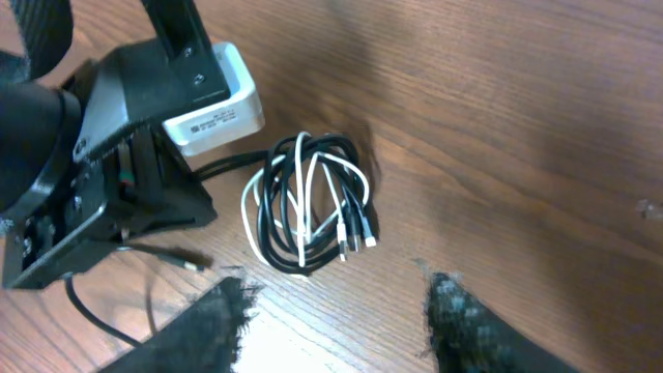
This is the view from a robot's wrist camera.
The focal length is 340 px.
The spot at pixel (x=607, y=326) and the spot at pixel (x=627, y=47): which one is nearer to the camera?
the spot at pixel (x=607, y=326)
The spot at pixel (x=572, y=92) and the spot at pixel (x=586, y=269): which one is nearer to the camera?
the spot at pixel (x=586, y=269)
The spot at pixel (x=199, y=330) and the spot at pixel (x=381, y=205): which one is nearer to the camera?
the spot at pixel (x=199, y=330)
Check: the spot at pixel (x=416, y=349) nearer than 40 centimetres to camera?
yes
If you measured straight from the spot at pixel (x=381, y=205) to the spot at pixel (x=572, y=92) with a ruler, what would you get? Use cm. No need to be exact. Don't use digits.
nineteen centimetres
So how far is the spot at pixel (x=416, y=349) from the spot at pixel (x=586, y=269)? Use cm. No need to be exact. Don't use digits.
fourteen centimetres
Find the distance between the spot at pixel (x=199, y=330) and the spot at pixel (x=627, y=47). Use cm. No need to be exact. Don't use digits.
forty centimetres
